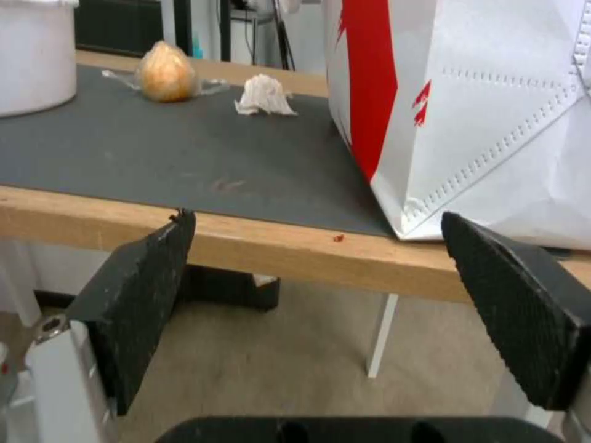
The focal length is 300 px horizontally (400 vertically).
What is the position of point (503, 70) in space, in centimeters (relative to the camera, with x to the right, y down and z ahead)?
(14.6, -7.8, 20.9)

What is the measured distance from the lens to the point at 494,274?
9.4cm

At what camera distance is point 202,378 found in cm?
109.3

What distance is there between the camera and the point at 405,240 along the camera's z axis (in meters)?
0.257

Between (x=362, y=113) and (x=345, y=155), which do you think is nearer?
(x=362, y=113)

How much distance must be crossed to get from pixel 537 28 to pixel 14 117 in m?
0.531

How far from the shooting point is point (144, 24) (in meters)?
0.722

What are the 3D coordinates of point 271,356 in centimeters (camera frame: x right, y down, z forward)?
(-9.9, 41.0, 118.4)

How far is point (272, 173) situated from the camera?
0.324 m

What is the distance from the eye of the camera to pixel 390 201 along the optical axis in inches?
9.66

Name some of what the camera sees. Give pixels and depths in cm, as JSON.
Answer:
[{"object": "tissue", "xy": [265, 95], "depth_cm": 51.1}, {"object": "bag", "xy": [468, 110], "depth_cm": 21.9}]

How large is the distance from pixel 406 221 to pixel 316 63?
2.896 metres

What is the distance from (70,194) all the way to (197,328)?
42.04 inches

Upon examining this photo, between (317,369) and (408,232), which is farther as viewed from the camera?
(317,369)

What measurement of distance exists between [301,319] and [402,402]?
470 millimetres

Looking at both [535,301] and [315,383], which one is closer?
[535,301]

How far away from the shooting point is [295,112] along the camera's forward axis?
49.5 centimetres

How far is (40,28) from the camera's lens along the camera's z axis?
338 millimetres
